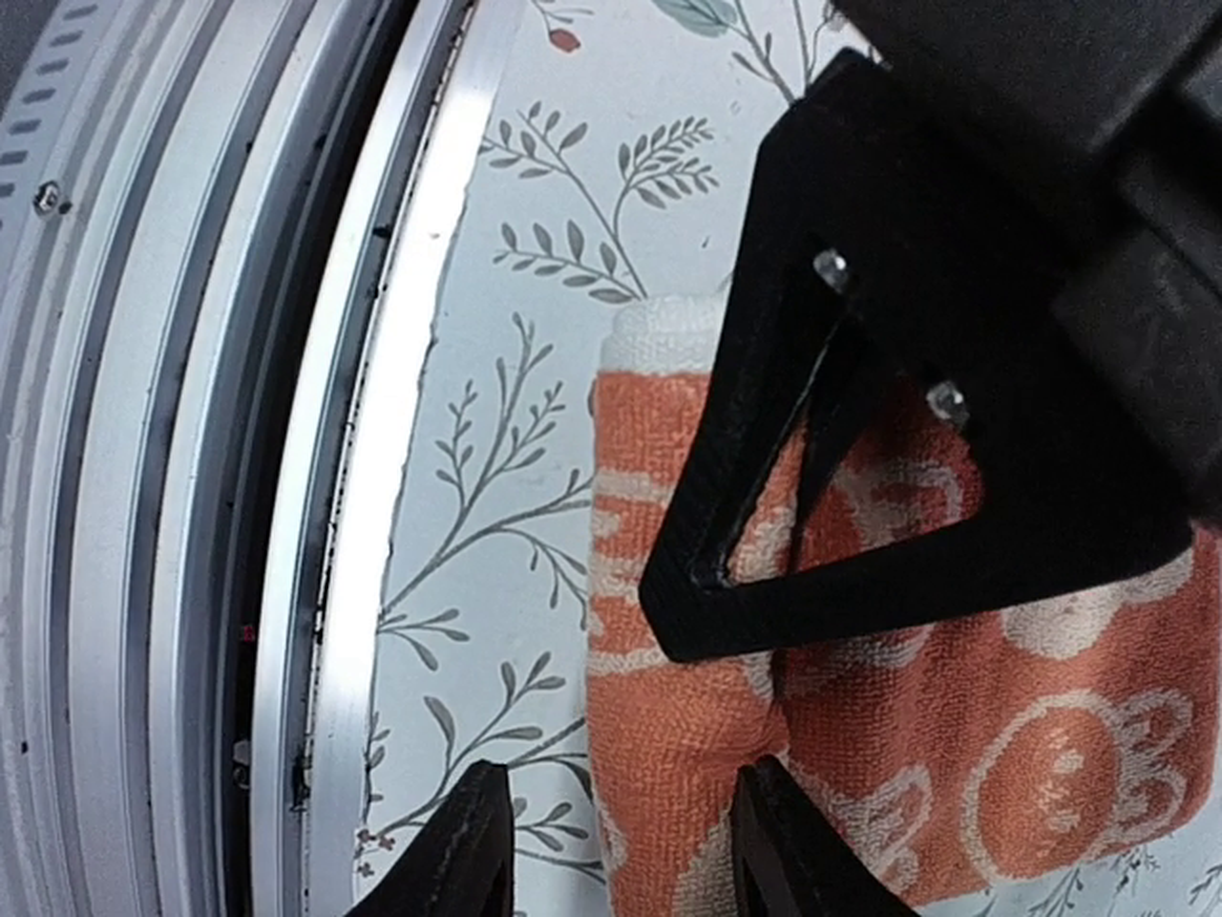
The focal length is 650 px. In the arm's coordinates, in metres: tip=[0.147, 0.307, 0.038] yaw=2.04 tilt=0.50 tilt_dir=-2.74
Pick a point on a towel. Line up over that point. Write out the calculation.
Towel: at (1003, 746)
Where the gripper would land: (621, 777)
Error right in the image ≈ 0.084 m
Error up in the image ≈ -0.012 m (measured in the arm's xy plane; from this camera angle, the point appears above the landing spot)
Image right, in the arm's axes = (cos(yaw), sin(yaw)) = (cos(2.04), sin(2.04)) = (-0.452, 0.892)
Image up, in the arm's axes = (-sin(yaw), cos(yaw)) = (-0.892, -0.452)
Move = error right * image right + error up * image up = 0.084 * (-0.452, 0.892) + (-0.012) * (-0.892, -0.452) = (-0.027, 0.080) m
Target = tip + move = (0.147, 0.307) + (-0.027, 0.080) = (0.120, 0.387) m
Length of the move = sqrt((-0.027)^2 + 0.080^2) = 0.084 m
Already lined up (within 0.02 m)? 0.084 >= 0.02, so no
